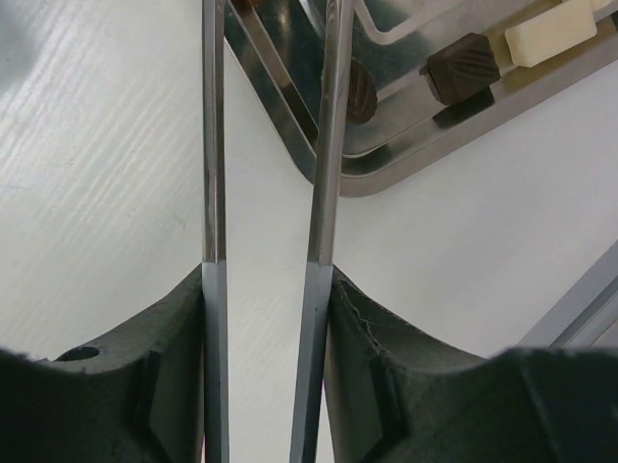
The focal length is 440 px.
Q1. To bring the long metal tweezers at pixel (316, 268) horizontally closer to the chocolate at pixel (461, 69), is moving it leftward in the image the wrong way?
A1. Yes

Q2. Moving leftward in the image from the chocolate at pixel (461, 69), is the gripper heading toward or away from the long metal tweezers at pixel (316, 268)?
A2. Toward

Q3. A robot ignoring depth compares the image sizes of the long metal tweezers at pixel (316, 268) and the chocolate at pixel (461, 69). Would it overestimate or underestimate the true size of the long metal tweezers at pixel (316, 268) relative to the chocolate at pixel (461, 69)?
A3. Overestimate

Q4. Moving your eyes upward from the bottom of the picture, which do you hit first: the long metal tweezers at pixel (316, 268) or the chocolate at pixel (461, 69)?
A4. The long metal tweezers

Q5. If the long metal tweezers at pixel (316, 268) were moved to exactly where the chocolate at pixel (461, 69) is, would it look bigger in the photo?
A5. No

